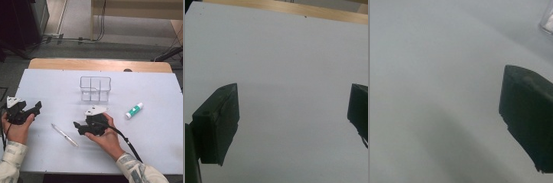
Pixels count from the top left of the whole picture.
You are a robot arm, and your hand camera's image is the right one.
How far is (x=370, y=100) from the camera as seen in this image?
5.85 inches

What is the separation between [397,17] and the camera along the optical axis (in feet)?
0.629

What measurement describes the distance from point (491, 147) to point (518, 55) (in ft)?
0.242

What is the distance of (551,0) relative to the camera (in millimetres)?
212

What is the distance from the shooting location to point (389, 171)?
127mm

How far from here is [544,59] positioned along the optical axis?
7.02 inches

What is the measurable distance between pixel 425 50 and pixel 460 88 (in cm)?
4.3

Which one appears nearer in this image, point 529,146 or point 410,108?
point 529,146

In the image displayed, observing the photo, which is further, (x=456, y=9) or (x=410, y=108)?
(x=456, y=9)

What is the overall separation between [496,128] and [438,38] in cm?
8.3

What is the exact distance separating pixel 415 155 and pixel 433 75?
5.8cm

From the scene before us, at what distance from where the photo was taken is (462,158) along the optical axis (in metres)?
0.136

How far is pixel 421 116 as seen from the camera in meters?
0.146

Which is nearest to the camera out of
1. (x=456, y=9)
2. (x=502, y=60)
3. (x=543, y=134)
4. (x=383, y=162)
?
(x=543, y=134)

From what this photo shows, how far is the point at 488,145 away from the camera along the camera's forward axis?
0.142 meters

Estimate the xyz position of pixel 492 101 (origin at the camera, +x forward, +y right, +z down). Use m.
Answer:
(0.157, 0.019, 0.007)

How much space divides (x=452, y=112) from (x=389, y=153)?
4.7cm

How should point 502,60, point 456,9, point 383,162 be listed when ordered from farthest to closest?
point 456,9 → point 502,60 → point 383,162

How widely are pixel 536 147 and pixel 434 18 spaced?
142mm

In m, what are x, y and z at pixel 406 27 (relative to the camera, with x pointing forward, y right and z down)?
(0.186, -0.046, -0.053)

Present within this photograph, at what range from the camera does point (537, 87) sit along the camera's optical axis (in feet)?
0.287

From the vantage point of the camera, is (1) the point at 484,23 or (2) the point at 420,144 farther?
(1) the point at 484,23

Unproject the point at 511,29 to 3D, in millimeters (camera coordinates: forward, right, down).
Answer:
(192, 38, -50)
